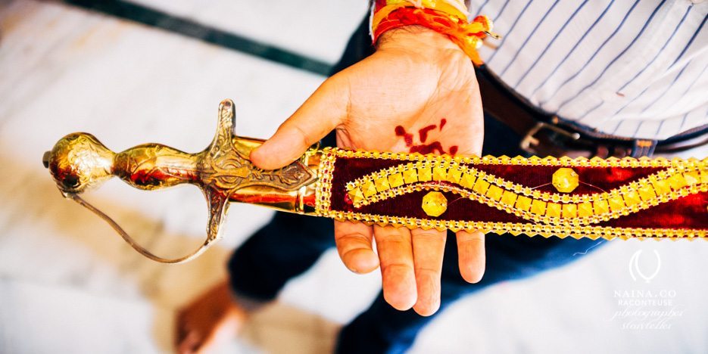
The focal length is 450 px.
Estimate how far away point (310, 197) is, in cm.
28.7
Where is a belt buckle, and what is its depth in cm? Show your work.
Position in the image: (538, 128)
Opposite edges: (519, 143), (578, 133)
Apparent size = √((578 − 519)² + (143 − 133)²) = 60 px
Real size ≈ 4.6 cm
Depth = focal length × real size / apparent size = 450 × 4.6 / 60 = 34.5 cm
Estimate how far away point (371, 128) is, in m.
0.320
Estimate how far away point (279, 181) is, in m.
0.287
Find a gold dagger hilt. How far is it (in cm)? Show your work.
Position in the image: (183, 168)
Opposite edges: (45, 166), (315, 179)
Apparent size = √((315 − 45)² + (179 − 166)²) = 270 px
Real size ≈ 17.2 cm
Depth = focal length × real size / apparent size = 450 × 17.2 / 270 = 28.7 cm
